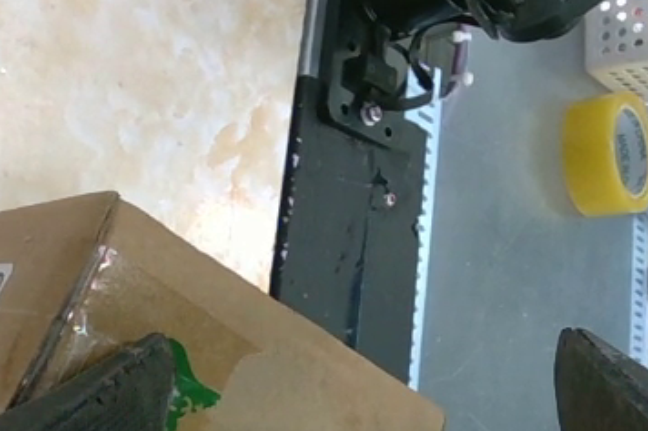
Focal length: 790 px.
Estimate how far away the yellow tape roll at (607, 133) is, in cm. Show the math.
Real size ≈ 10.0 cm
Opposite edges: (604, 97), (612, 214)
Size in pixels = sqrt((612 - 604)^2 + (214 - 97)^2) = 117 px
Distance = focal length * real size / size in pixels = 790 * 10.0 / 117 = 67.5 cm
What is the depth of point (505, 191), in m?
0.604
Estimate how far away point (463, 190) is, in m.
0.562
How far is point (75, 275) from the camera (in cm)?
14.4
